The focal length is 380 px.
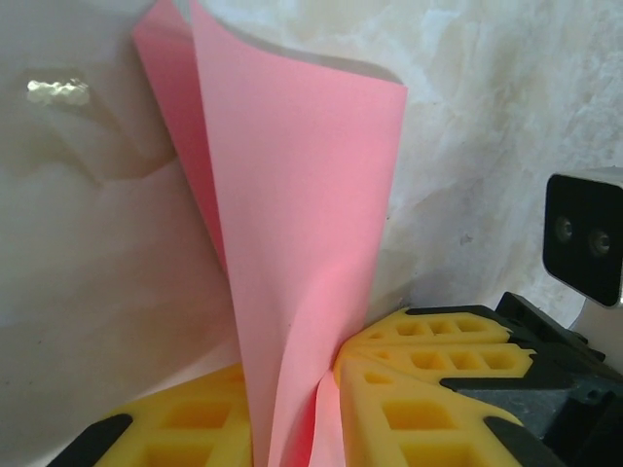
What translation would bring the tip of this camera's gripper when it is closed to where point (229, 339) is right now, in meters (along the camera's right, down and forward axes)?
(-0.022, -0.006, 0.012)

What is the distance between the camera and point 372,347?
12.7 cm

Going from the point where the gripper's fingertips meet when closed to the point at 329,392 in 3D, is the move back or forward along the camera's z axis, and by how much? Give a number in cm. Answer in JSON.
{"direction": "forward", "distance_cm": 3.5}

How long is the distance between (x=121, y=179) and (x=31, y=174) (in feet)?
0.047

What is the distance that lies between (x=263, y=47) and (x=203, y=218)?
4.1cm

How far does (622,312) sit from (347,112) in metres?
0.115

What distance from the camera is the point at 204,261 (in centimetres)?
9.3

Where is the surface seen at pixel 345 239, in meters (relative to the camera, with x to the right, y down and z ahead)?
(0.012, 0.001, 0.117)

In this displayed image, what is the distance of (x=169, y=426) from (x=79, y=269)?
0.035m

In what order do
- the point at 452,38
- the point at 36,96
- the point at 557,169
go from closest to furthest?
the point at 36,96 < the point at 452,38 < the point at 557,169

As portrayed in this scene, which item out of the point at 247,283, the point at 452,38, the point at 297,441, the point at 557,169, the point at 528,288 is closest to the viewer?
the point at 247,283

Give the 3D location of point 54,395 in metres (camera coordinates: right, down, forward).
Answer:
(-0.052, 0.033, 0.078)

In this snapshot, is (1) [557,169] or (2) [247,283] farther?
(1) [557,169]

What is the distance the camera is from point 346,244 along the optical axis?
11.9 cm

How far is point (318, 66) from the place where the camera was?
95 millimetres

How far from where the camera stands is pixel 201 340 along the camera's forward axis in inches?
3.92

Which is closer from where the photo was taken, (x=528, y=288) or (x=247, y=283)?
(x=247, y=283)

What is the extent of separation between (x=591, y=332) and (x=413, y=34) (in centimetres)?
12.0

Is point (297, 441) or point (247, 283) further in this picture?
point (297, 441)

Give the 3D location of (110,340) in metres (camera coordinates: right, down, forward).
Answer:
(-0.042, 0.022, 0.083)

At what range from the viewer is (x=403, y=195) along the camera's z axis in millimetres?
141

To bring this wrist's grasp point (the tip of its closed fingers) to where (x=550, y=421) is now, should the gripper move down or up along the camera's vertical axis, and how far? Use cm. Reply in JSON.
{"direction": "down", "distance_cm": 2.0}

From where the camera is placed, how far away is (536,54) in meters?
0.182

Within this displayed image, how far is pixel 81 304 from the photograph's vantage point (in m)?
0.076

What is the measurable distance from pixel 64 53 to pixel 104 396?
0.232 feet

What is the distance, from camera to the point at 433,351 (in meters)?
0.122

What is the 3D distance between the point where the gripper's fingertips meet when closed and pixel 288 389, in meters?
0.009
